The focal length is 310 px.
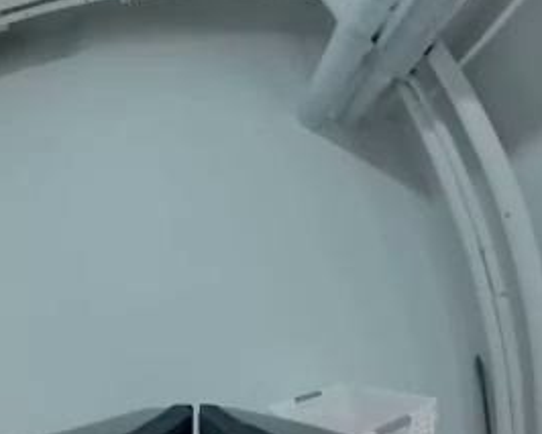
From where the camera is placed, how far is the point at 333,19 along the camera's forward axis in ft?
6.123

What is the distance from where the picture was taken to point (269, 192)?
1312mm

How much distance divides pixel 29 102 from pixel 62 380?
132.5 centimetres

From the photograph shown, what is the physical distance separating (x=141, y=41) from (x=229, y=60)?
0.492 metres

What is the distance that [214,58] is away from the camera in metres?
1.521

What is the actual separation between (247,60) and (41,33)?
1.233 metres

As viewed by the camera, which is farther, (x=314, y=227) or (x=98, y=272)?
(x=314, y=227)

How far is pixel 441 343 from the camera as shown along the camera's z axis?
127.9 cm

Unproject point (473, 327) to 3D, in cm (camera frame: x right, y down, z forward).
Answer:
(97.1, 48.1, 132.7)

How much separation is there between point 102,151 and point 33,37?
3.374 feet

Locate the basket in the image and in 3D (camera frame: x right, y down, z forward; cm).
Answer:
(367, 418), at (28.9, 53.7, 75.0)

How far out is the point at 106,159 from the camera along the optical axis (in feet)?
3.896

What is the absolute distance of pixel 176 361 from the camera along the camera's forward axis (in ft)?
3.237

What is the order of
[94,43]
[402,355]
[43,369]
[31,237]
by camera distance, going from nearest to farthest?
[43,369] → [31,237] → [402,355] → [94,43]

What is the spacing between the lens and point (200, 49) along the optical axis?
1524mm

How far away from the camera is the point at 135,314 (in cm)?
100.6

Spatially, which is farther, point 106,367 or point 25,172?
point 25,172

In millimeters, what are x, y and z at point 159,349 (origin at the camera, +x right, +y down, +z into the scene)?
(-385, 477, 986)
